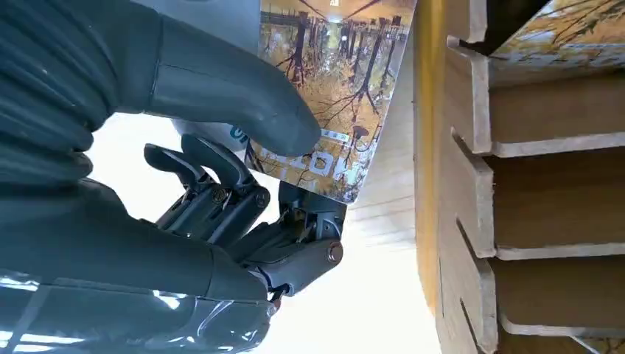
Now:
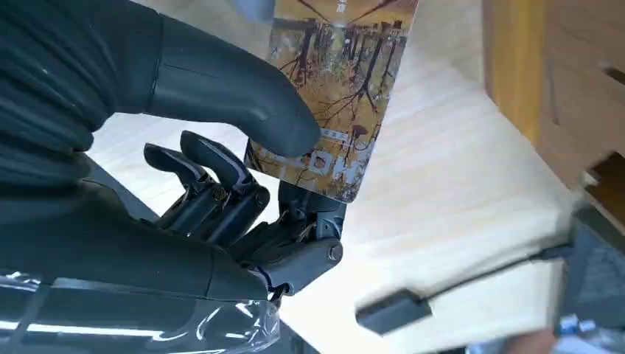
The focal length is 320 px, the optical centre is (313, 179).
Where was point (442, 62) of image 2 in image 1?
[388, 229]
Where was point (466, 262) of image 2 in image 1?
out of view
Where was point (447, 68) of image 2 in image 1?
[393, 235]
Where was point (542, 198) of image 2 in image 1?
out of view
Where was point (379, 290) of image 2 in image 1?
out of view
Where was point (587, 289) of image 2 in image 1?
out of view
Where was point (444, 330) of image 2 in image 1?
out of view
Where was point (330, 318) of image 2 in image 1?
out of view
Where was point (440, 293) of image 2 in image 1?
out of view
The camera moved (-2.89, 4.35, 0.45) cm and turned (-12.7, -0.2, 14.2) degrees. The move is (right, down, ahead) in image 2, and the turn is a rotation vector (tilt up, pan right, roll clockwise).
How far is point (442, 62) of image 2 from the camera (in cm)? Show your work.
Same point in image 1: (388, 229)
Lens distortion: small
Without the rotation = (388, 229) rotated by (12.7, 0.2, -14.2) degrees = (390, 138)
Parallax in y = 138 − 62 = 76 px
Pixels from centre = 138 − 179 = -41 px
Depth = (focal length × move down − pixels from centre × move ahead) ÷ parallax = (320 × 4.35 − (-41) × 0.45) ÷ 76 = (1392 − (-18.45)) ÷ 76 = 1410.45 ÷ 76 = 18.6 cm
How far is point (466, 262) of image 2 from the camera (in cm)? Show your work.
Same point in image 1: out of view, so can't triangulate
Estimated depth ≈ 32.1 cm
